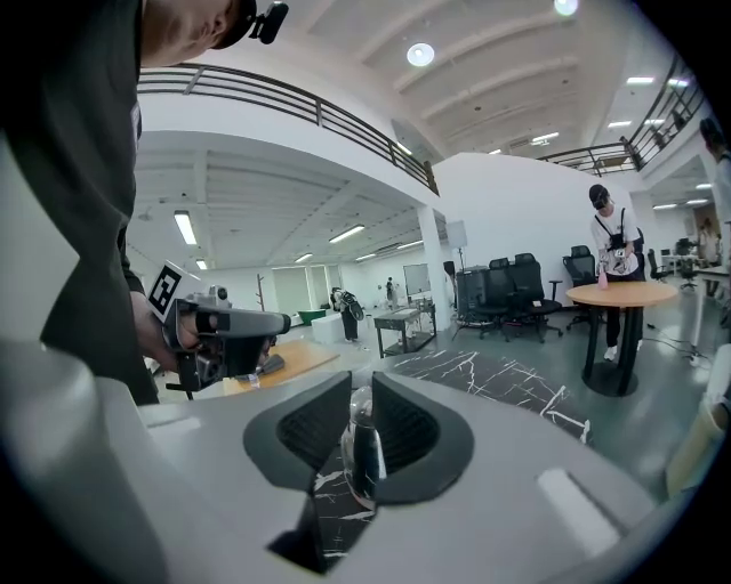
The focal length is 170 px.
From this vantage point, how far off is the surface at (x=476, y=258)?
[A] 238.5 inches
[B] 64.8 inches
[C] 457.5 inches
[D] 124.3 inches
[D]
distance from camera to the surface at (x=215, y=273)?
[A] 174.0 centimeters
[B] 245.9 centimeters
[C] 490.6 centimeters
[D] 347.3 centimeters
[C]
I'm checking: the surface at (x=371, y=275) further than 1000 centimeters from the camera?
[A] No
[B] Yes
[A]
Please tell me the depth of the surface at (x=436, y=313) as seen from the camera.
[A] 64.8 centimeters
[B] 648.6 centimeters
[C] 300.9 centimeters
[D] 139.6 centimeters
[C]
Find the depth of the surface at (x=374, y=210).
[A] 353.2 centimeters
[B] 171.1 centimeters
[A]
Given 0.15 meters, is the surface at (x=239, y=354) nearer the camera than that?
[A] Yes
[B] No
[B]
